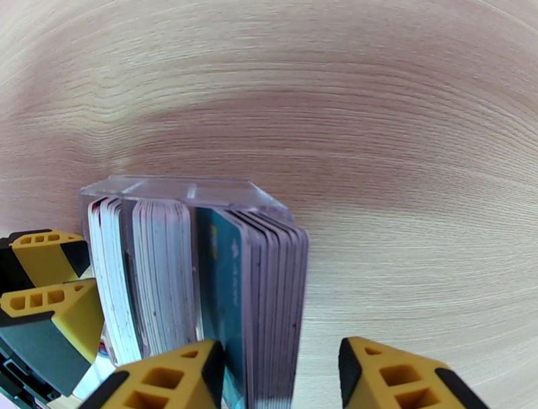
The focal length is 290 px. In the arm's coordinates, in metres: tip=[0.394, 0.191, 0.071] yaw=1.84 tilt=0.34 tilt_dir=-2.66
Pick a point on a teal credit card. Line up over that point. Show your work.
Teal credit card: at (222, 256)
Going straight down, the gripper lands at: (284, 352)
Error right in the picture ≈ -0.018 m
Error up in the picture ≈ 0.037 m
Picture right, in the arm's axes = (cos(yaw), sin(yaw)) = (cos(1.84), sin(1.84)) = (-0.266, 0.964)
Picture up, in the arm's axes = (-sin(yaw), cos(yaw)) = (-0.964, -0.266)
Move = error right × picture right + error up × picture up = -0.018 × (-0.266, 0.964) + 0.037 × (-0.964, -0.266) = (-0.031, -0.027) m
Goal = tip + move = (0.394, 0.191) + (-0.031, -0.027) = (0.363, 0.164) m
Length of the move = √((-0.031)² + (-0.027)²) = 0.041 m
Lined up to begin with (within 0.02 m)? 0.041 ≥ 0.02, so no
